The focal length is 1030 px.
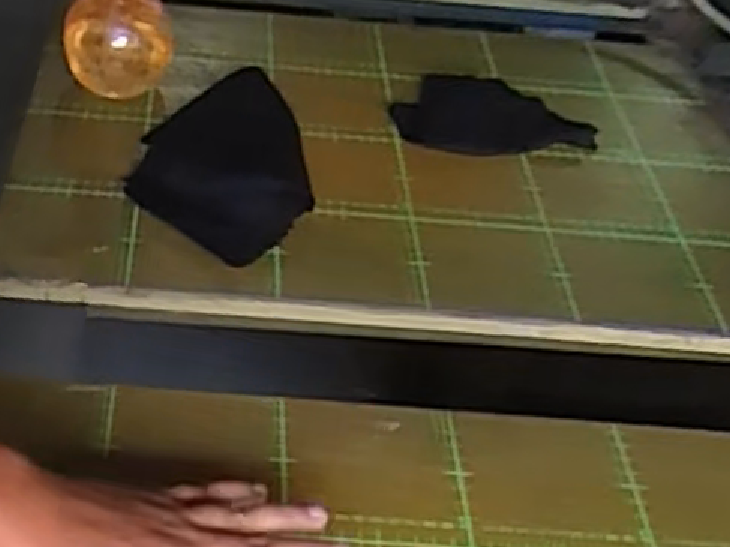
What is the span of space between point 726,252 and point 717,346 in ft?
0.301

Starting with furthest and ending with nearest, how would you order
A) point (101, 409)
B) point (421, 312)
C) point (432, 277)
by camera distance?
point (432, 277) > point (421, 312) > point (101, 409)

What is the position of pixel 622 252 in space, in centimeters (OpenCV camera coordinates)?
(18.2, -1.5, 79.5)

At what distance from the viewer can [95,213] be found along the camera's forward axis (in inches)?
28.14

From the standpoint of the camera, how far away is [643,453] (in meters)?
0.640

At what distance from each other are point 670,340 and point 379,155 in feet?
0.830

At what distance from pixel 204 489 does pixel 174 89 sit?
0.417m

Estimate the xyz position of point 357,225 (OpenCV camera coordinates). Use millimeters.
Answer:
(-10, -35, 759)

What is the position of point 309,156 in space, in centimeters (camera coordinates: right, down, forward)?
(-4.8, -9.2, 80.7)

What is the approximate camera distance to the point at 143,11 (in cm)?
78.9

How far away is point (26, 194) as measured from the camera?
2.344ft

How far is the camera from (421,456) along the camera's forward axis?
24.03 inches

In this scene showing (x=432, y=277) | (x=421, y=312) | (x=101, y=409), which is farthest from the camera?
(x=432, y=277)

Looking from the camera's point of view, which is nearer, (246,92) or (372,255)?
(372,255)

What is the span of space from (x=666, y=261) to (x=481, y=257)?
130 millimetres

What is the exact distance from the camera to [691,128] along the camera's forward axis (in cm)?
91.7

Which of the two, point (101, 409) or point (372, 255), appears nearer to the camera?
point (101, 409)

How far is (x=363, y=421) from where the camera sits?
0.623m

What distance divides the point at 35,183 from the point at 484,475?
37.7 centimetres

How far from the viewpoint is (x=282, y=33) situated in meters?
0.959

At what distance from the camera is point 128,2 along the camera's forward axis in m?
0.786

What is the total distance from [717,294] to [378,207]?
0.827 ft

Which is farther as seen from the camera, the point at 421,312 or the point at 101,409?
the point at 421,312
